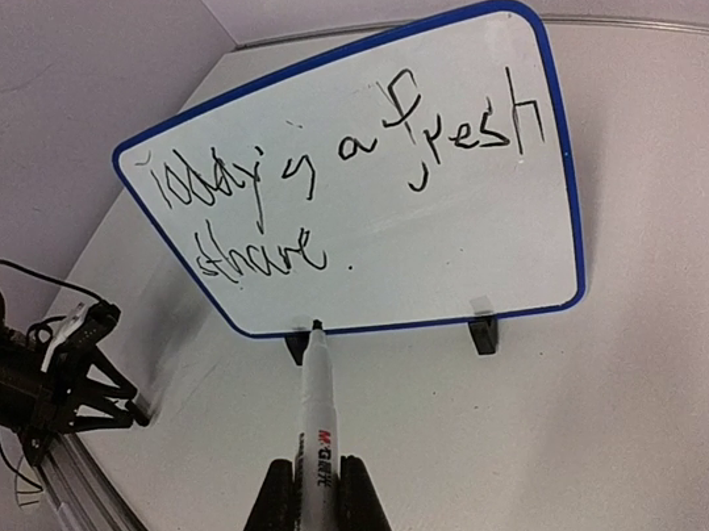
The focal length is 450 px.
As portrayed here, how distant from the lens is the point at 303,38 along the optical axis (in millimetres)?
730

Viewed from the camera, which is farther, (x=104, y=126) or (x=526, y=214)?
(x=104, y=126)

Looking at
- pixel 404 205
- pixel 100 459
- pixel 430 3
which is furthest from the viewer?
pixel 430 3

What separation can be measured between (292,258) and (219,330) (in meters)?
0.188

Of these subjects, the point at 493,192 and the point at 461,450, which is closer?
the point at 493,192

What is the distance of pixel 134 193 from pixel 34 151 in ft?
1.670

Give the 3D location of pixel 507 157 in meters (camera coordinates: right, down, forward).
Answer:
(0.083, -0.057, 0.230)

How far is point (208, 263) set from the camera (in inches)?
13.85

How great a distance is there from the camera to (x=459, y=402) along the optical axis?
1.050 feet

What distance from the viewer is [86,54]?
65.1 cm

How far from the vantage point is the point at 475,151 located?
9.17 inches

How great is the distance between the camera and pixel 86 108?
682mm

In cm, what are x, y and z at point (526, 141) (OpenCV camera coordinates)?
(9.1, -6.4, 22.1)

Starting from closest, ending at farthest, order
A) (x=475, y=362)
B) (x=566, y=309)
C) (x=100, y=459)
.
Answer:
(x=566, y=309) → (x=475, y=362) → (x=100, y=459)

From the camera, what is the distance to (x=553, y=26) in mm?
466

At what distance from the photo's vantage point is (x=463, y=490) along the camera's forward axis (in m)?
0.285

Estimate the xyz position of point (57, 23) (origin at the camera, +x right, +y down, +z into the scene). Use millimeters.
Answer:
(-510, -422, 587)

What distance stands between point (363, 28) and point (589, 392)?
2.052 ft

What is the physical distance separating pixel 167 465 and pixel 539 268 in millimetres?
390

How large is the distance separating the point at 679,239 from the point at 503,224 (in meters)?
0.171

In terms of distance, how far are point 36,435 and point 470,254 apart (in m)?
0.606

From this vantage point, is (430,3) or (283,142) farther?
(430,3)

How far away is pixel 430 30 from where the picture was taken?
0.638ft
